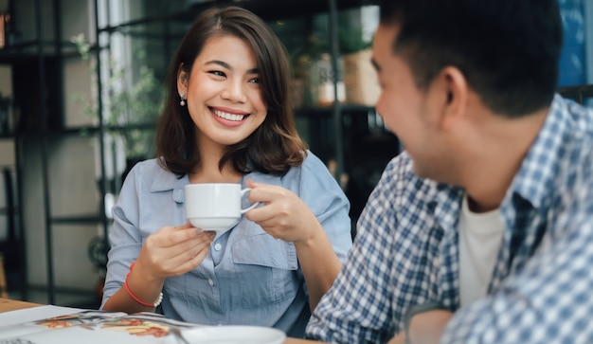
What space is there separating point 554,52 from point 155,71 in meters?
3.61

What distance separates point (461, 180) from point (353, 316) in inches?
14.1

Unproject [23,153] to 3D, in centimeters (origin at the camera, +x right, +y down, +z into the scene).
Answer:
(-195, -13, 505)

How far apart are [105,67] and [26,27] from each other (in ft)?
3.39

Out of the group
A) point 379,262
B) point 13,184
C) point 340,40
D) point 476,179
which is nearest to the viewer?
point 476,179

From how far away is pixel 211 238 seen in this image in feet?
4.42

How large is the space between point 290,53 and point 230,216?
7.13ft

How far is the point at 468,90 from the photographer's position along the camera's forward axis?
2.76 ft

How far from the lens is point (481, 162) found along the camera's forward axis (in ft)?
2.90

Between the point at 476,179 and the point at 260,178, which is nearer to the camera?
the point at 476,179

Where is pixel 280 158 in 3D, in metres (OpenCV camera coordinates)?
(-0.04, -0.03, 1.72)

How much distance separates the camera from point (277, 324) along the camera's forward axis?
1.65 m

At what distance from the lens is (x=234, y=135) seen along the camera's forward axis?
1.67m

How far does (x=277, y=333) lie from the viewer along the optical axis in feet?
3.28

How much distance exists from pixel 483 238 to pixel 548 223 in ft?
0.48

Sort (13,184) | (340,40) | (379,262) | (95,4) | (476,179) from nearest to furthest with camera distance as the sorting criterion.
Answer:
(476,179) < (379,262) < (340,40) < (95,4) < (13,184)

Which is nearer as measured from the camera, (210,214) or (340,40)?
(210,214)

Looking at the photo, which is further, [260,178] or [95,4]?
[95,4]

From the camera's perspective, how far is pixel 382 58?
0.92 meters

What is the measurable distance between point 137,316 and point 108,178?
3.32 m

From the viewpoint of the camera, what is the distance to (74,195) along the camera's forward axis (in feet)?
16.2

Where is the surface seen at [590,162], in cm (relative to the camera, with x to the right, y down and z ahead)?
(34, -1, 83)

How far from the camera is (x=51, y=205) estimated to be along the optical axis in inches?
198
